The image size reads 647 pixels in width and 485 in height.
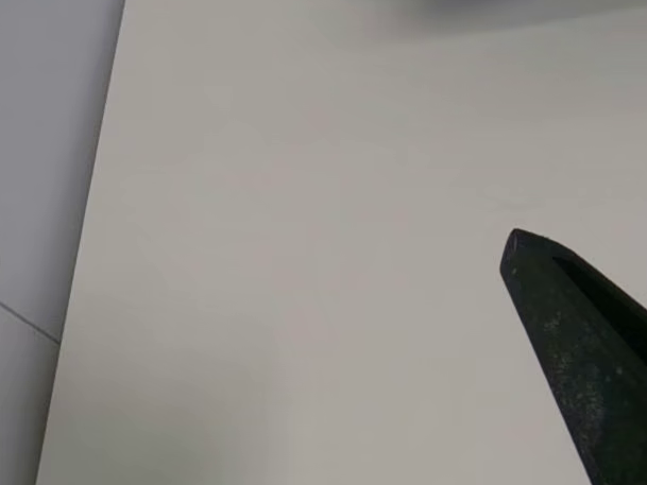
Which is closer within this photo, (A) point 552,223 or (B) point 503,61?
(A) point 552,223

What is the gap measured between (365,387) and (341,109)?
0.184m

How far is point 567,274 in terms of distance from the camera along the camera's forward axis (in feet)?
0.359

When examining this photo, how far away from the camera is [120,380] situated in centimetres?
39.1

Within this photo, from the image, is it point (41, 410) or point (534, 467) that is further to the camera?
point (41, 410)

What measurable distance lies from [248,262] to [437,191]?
11.7 centimetres

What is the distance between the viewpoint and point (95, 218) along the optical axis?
1.487ft

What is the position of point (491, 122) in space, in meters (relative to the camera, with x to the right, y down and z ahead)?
(0.096, -0.070, 0.427)

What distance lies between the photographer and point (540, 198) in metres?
0.398

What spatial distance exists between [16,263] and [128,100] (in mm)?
168

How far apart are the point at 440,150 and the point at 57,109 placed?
249mm

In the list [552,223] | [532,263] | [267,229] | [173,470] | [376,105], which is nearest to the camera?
[532,263]

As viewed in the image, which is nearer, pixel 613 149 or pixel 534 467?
pixel 534 467

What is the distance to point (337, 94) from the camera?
460 mm

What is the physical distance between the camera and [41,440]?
1.301 feet

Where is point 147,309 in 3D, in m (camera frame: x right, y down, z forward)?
(-0.109, 0.041, 0.411)

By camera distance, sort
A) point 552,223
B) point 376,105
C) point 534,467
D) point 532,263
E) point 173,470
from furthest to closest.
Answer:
point 376,105, point 552,223, point 173,470, point 534,467, point 532,263

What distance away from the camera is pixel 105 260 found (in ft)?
1.426

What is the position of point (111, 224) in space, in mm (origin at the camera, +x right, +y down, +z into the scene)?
(-144, -12, 448)

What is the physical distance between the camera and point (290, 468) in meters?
0.351

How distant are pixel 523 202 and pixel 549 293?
299mm

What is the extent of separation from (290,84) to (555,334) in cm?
38.8

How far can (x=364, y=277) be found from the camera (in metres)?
0.395
